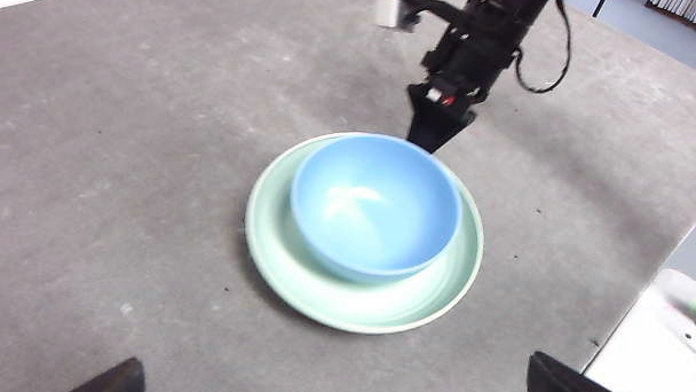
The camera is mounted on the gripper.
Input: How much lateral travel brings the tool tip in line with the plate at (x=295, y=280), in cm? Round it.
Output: left by 4
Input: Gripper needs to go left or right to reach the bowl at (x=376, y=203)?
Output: right
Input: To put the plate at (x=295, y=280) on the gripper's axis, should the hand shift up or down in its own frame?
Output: down
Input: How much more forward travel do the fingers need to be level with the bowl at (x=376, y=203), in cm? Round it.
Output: 40
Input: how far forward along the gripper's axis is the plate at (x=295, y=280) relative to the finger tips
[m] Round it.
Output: 0.30
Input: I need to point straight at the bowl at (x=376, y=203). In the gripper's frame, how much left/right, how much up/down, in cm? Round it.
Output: right by 4, down by 7
